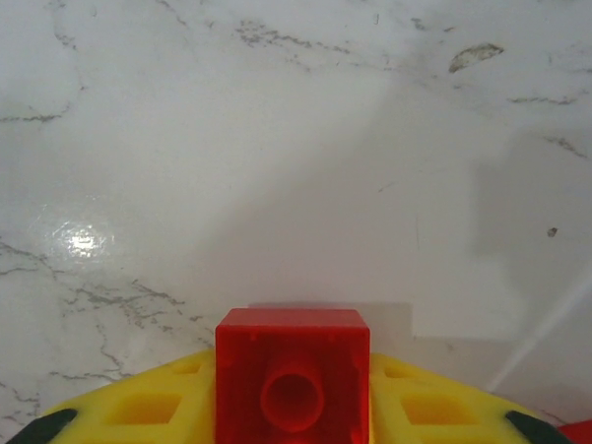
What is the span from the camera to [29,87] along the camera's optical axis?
0.104 meters

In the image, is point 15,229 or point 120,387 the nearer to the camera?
point 120,387

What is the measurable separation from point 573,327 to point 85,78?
0.145 meters

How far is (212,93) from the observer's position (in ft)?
0.338

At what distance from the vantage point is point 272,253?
0.102 m

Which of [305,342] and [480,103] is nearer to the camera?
[305,342]

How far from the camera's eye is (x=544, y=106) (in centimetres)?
10.1

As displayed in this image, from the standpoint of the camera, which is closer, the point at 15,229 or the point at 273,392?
the point at 273,392

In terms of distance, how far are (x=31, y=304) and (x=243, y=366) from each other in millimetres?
66

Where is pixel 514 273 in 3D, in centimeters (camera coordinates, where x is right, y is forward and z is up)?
(5.7, 10.1, -1.3)

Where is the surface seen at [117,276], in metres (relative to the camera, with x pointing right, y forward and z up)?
(-0.048, 0.103, -0.015)

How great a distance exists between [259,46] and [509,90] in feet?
0.219

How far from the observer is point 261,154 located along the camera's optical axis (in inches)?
4.04

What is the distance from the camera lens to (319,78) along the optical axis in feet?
0.337

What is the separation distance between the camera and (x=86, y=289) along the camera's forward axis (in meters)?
0.103

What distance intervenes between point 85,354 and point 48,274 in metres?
0.024

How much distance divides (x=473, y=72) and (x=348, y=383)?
84 millimetres

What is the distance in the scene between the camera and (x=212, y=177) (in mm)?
103

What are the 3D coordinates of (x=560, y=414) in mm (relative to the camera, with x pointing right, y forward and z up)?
(68, 100, -50)

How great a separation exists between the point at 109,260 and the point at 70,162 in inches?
1.13

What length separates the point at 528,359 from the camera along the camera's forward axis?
0.100 metres
